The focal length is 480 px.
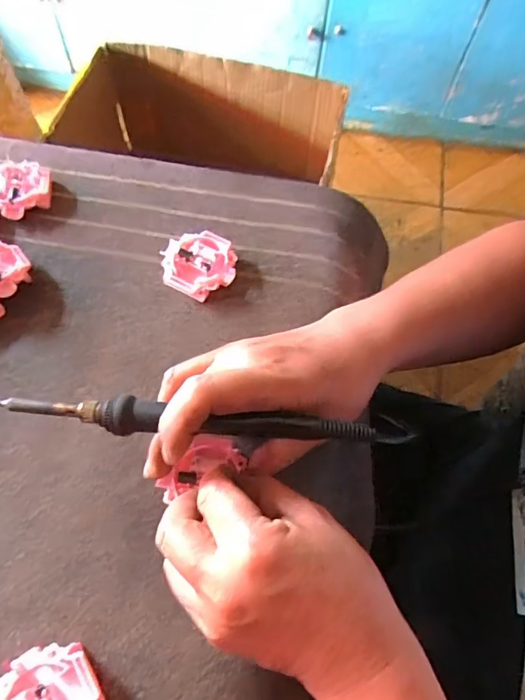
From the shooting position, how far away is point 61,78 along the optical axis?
1.413 meters

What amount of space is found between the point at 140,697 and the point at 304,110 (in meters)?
0.809

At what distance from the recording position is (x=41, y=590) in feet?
0.884

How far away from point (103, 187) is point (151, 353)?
16.2 cm

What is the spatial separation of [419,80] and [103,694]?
142.6 centimetres

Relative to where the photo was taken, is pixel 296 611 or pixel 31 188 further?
pixel 31 188

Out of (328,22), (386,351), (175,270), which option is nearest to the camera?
(386,351)

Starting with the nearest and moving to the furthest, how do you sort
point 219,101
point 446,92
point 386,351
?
point 386,351, point 219,101, point 446,92

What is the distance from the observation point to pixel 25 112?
0.863m

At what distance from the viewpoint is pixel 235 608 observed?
0.684 ft

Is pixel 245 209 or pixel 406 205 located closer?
pixel 245 209

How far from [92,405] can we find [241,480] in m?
0.093

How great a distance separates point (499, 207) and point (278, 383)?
133.0 centimetres

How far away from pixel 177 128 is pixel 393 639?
2.877 feet

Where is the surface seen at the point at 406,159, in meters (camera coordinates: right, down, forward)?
(0.398, -0.527, 1.386)

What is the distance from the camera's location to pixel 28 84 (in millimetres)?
1447

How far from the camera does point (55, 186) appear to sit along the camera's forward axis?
1.333 ft

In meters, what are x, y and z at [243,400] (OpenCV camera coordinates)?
(-0.010, 0.026, 0.245)

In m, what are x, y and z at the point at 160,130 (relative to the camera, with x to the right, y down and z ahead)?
(-0.185, -0.393, 0.889)

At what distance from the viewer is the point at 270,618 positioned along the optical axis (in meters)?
0.210

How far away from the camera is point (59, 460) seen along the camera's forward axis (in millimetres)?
303

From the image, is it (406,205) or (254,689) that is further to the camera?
(406,205)

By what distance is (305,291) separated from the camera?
0.366m
